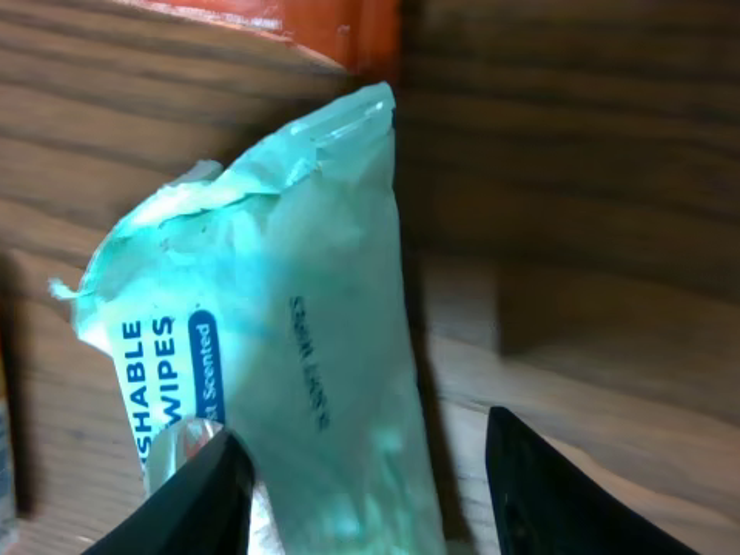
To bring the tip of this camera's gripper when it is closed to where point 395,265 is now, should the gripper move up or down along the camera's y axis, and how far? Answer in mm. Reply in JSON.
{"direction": "up", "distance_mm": 37}

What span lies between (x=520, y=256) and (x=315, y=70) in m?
0.057

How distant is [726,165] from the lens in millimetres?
95

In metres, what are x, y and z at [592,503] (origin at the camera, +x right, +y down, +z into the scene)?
(0.027, 0.027, 0.061)

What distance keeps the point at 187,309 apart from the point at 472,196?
0.060 m

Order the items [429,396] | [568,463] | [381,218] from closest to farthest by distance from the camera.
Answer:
1. [568,463]
2. [381,218]
3. [429,396]

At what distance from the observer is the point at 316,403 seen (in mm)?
88

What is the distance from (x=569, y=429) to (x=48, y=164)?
0.134 meters

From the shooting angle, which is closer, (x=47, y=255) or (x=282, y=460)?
(x=282, y=460)

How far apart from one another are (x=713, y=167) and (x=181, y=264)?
0.099 meters

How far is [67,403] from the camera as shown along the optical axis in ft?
0.433

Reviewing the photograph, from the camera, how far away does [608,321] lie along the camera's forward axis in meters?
0.105

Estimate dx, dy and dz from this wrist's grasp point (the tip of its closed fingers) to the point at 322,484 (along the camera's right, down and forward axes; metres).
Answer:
(-0.005, 0.003, -0.004)

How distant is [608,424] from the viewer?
0.110 m

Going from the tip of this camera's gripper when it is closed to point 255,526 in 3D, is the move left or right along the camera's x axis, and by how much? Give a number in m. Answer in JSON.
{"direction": "left", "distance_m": 0.017}

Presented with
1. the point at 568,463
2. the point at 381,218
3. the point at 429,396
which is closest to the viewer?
the point at 568,463

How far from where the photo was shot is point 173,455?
3.34 inches

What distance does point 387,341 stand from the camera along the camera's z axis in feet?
0.321

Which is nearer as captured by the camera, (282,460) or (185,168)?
(282,460)

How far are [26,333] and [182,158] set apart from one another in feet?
0.220

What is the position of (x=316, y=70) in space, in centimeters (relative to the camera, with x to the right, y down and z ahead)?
(-1.1, -4.2, 10.1)

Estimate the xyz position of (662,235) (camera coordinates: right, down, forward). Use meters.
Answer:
(0.057, -0.008, 0.100)

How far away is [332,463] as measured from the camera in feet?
0.300

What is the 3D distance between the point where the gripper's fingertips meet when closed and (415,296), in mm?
36

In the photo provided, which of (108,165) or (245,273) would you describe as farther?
(108,165)

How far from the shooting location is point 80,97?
0.110m
